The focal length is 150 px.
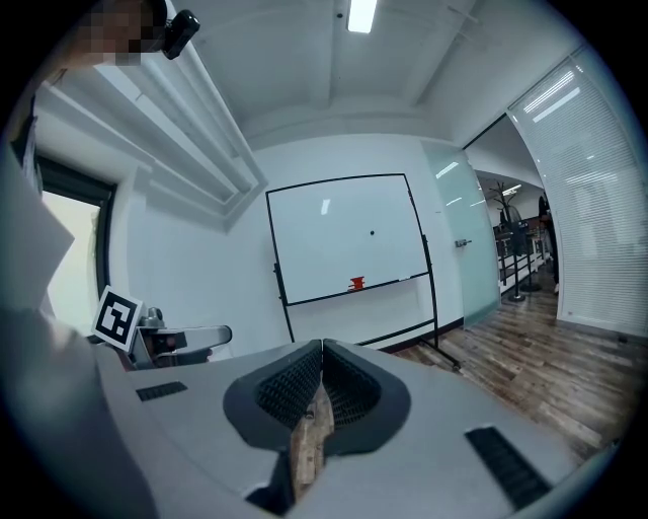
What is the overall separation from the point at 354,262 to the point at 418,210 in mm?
1058

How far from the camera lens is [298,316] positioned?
1.398m

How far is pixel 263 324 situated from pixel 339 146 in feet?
6.834

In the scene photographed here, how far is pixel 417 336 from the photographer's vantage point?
4.720ft

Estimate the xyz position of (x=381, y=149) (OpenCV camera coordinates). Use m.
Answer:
(0.669, -1.327, 1.523)

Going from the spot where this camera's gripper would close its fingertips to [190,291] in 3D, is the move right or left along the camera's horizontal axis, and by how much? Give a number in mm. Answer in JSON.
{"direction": "left", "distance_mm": 911}

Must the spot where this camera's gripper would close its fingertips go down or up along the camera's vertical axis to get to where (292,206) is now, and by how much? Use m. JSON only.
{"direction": "up", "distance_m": 0.477}

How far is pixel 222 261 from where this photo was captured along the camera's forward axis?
4.287ft

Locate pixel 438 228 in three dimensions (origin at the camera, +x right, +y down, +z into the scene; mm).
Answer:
(1300, -375, 1495)

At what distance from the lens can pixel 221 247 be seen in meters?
1.317

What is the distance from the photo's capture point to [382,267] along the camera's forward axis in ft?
3.726

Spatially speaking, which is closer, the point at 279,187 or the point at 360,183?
the point at 360,183

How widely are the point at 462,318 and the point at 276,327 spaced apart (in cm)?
215.5

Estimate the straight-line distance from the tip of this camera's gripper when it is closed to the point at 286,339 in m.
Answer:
1.503

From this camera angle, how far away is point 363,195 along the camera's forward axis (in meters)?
1.156

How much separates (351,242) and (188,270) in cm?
119.8

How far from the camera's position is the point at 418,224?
1.167 m

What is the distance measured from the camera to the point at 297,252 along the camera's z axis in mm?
1113

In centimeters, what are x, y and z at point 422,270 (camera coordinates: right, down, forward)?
(81.4, 7.2, 115.0)

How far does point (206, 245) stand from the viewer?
1095mm

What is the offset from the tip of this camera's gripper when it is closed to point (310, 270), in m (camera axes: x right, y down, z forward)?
(-0.098, 0.011, 1.005)

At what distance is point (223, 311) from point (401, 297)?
1688 millimetres

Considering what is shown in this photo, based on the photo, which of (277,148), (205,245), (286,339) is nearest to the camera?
(205,245)

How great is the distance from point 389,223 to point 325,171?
2.888 feet

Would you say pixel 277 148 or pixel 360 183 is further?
pixel 277 148

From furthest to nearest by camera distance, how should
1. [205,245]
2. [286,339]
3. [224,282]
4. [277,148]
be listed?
[277,148]
[286,339]
[224,282]
[205,245]

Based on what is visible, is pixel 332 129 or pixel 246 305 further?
pixel 332 129
